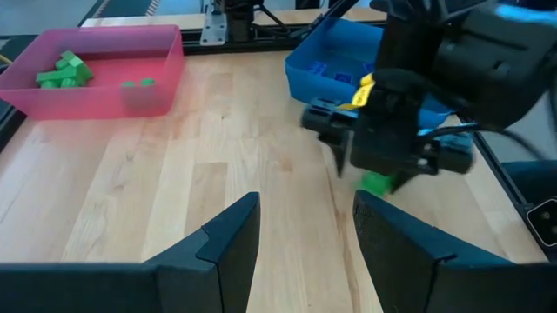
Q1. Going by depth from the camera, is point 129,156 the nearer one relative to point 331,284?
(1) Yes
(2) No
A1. 2

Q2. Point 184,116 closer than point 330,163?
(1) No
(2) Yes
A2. 1

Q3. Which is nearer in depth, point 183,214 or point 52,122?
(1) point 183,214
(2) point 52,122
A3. 1

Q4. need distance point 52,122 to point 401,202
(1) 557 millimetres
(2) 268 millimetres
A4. 1

